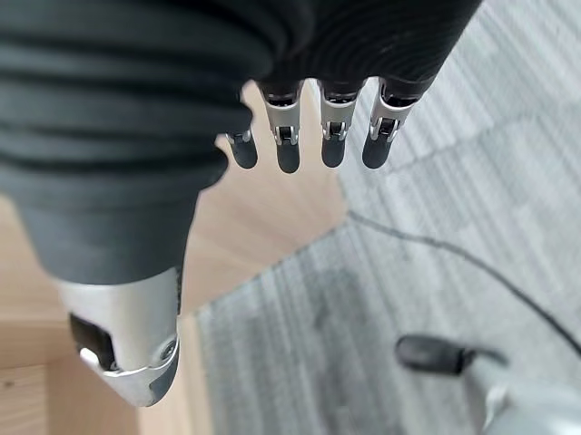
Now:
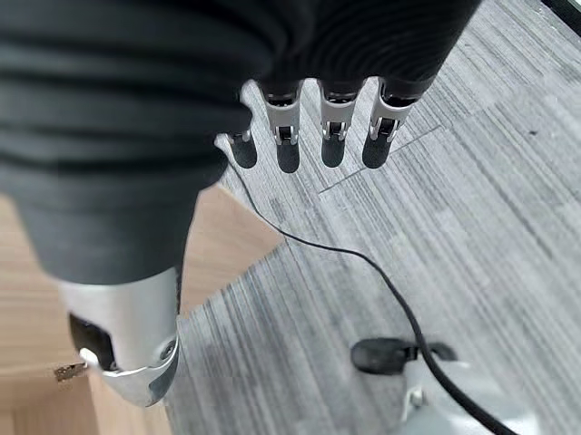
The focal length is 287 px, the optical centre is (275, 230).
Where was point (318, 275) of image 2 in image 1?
[374, 261]
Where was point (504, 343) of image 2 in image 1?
[571, 350]
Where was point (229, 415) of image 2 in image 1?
[268, 390]
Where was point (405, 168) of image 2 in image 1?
[483, 156]
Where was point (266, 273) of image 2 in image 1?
[320, 252]
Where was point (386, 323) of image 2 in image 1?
[445, 318]
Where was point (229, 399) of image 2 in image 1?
[269, 374]
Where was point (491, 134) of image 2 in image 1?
[580, 131]
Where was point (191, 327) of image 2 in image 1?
[234, 299]
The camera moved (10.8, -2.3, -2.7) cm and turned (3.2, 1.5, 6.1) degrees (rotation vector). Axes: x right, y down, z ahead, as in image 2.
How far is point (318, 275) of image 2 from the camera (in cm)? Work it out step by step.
Same point in image 1: (374, 261)
Lens distortion: small
With the camera's turn undone = (374, 261) rotated by (-3.2, -1.5, -6.1) degrees = (370, 267)
Disparity in x = 370 - 318 = 52 px
Pixels from centre = 370 - 275 = 95 px
Depth = (focal length × move right - pixels from centre × move ahead) / disparity = (287 × 10.8 - 95 × (-2.7)) / 52 = (3099.6 - (-256.5)) / 52 = 3356.1 / 52 = 64.5 cm
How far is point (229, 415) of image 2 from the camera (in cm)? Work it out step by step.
Same point in image 1: (268, 390)
Lens distortion: small
With the camera's turn undone = (268, 390) rotated by (-3.2, -1.5, -6.1) degrees = (279, 412)
Disparity in x = 279 - 229 = 50 px
Pixels from centre = 279 - 275 = 4 px
Depth = (focal length × move right - pixels from centre × move ahead) / disparity = (287 × 10.8 - 4 × (-2.7)) / 50 = (3099.6 - (-10.8)) / 50 = 3110.4 / 50 = 62.2 cm
